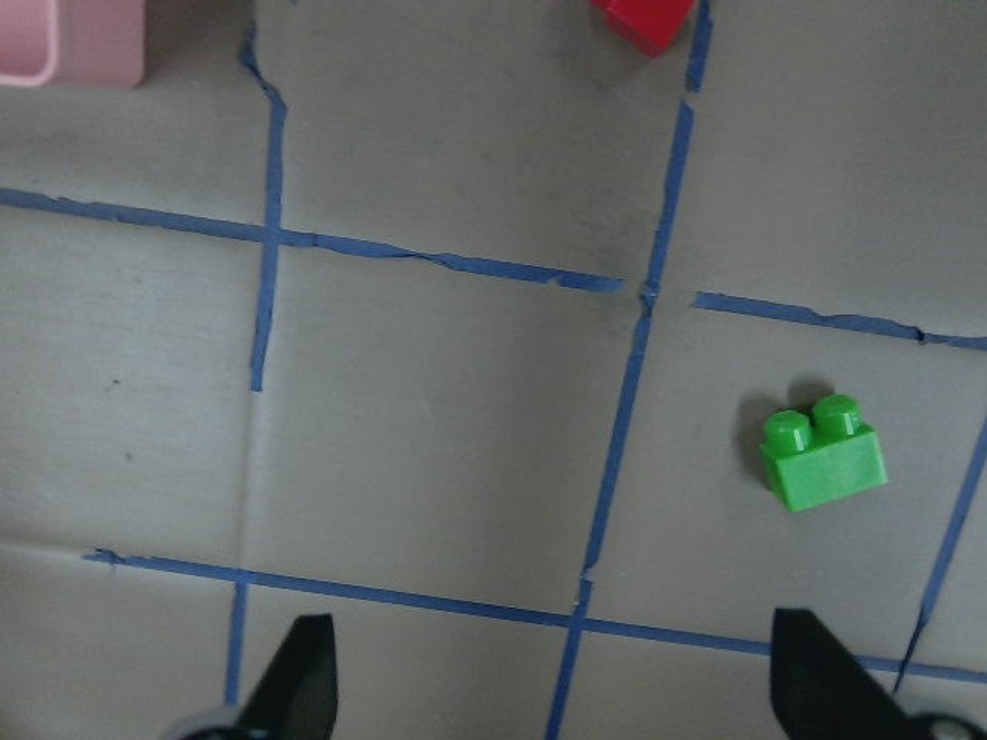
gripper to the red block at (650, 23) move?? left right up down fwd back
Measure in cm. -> Right 6.6 cm, up 21.7 cm, forward 24.0 cm.
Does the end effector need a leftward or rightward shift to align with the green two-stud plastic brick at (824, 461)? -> Right.
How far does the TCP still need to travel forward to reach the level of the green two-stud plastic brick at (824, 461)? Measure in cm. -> 27.7 cm.
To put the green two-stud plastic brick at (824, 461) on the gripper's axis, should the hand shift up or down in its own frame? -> Down.
